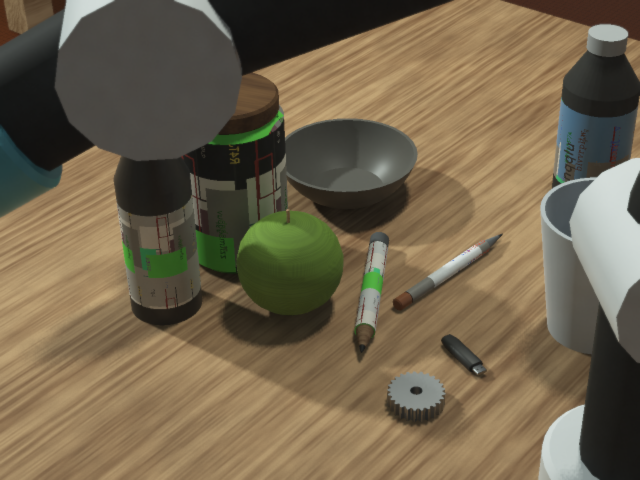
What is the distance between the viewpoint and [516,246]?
3.099 feet

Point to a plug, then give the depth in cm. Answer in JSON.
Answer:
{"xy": [463, 354], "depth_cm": 82.9}

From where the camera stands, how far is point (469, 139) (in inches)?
42.53

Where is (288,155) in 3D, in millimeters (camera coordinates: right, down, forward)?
(-26, -71, 1013)

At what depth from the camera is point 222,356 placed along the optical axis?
2.769 ft

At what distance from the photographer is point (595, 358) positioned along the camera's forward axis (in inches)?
26.10

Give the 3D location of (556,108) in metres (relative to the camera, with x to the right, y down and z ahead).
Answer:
(0.220, -0.122, 1.123)

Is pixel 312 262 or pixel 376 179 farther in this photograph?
pixel 376 179

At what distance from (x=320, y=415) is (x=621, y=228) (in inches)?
10.53

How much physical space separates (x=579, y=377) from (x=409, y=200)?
0.244 m

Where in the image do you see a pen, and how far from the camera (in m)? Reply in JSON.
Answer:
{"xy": [444, 273], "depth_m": 0.903}

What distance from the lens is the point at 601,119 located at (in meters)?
0.938

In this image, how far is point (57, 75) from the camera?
0.500 metres

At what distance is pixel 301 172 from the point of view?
1.018 m

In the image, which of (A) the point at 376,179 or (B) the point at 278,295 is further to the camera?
(A) the point at 376,179

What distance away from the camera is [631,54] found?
1210 mm

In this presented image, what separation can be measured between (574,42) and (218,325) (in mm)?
559

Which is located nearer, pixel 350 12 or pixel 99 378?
pixel 350 12

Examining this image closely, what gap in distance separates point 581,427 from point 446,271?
22.1cm
